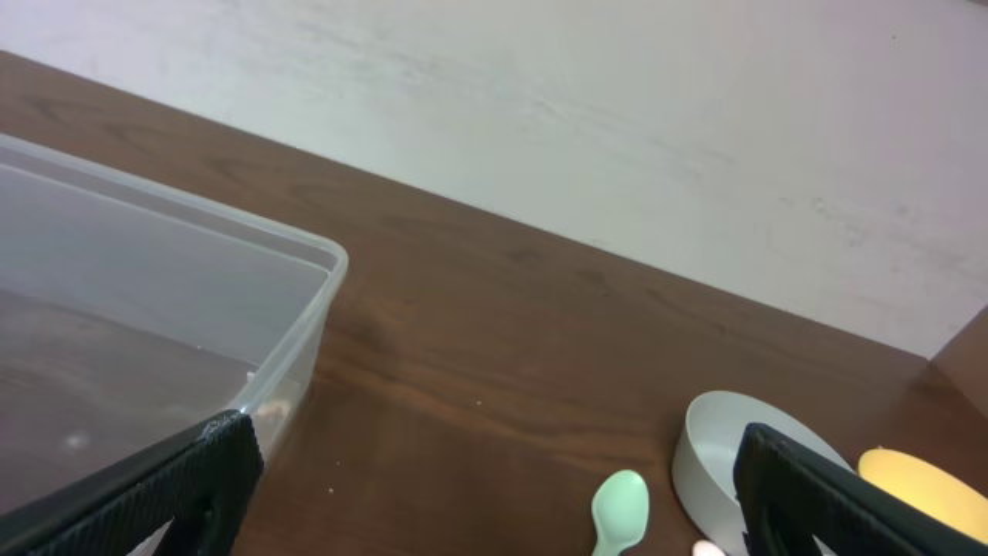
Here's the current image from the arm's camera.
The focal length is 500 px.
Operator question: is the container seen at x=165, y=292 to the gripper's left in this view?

Yes.

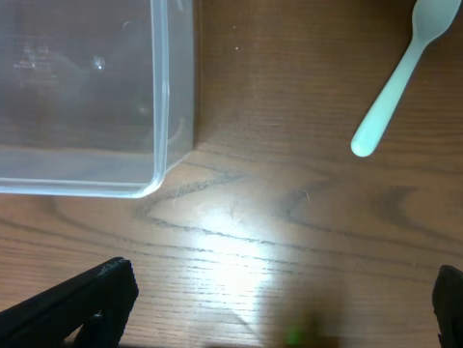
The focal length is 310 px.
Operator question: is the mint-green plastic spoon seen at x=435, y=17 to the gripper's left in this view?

No.

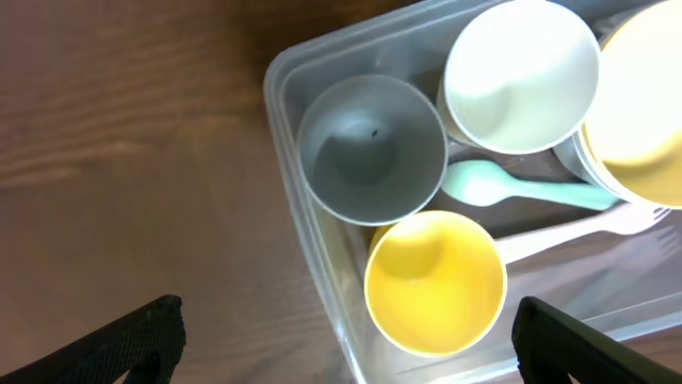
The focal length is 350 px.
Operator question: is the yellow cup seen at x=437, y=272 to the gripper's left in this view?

No.

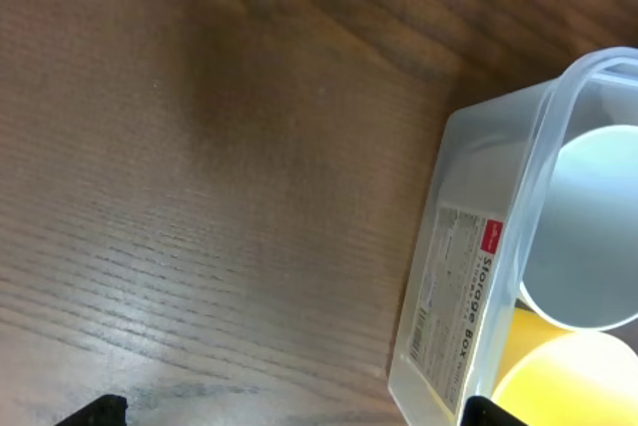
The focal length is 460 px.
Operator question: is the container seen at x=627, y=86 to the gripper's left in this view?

No.

